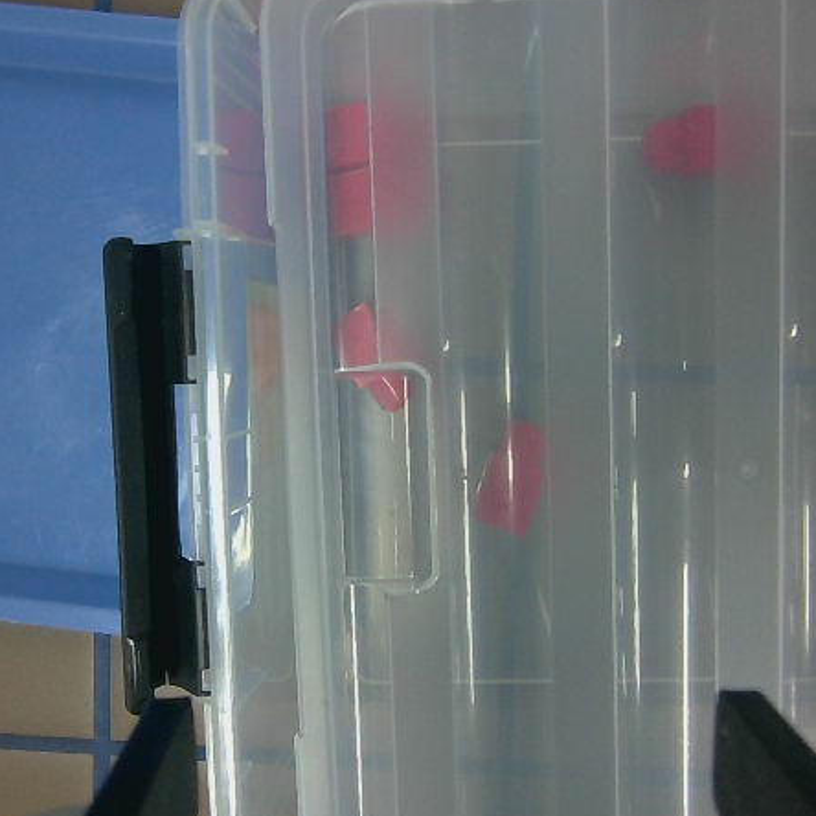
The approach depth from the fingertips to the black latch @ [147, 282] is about 6.3 inches.
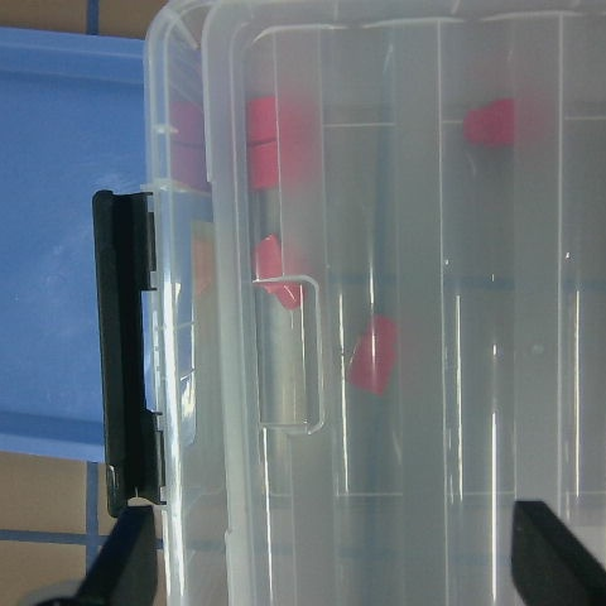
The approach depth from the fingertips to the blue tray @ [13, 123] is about 13.2 inches.
